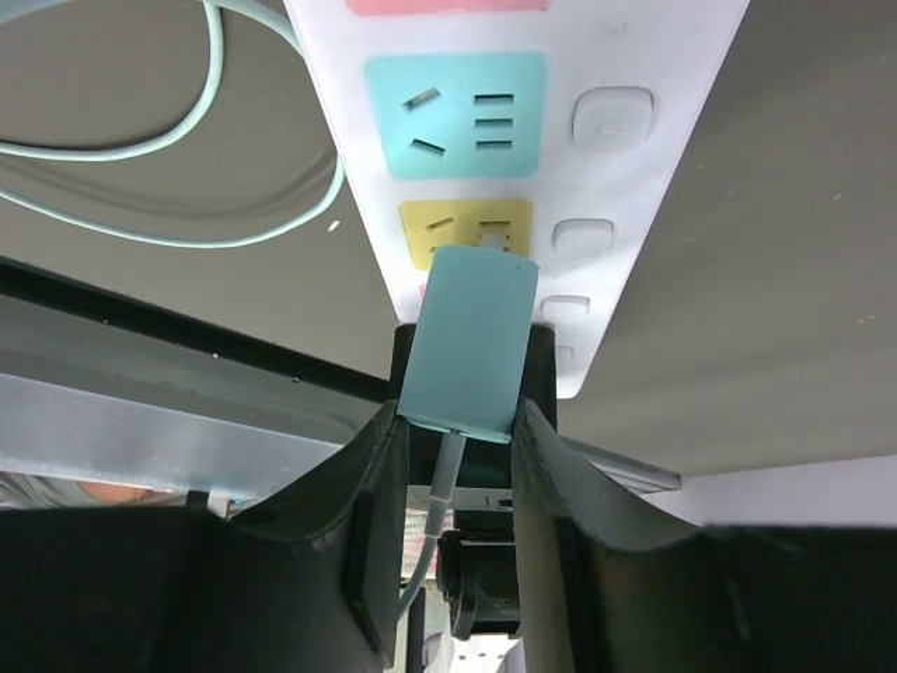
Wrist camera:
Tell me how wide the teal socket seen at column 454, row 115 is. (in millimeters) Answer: 34 millimeters
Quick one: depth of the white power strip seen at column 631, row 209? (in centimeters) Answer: 13.8 centimeters
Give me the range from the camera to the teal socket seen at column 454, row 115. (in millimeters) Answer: 111 millimeters
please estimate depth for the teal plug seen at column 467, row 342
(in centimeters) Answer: 12.8 centimeters
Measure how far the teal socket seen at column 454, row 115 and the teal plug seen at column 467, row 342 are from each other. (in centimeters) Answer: 4.9 centimeters
